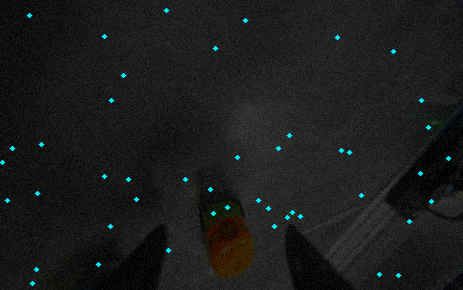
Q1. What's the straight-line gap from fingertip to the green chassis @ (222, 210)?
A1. 0.6 in

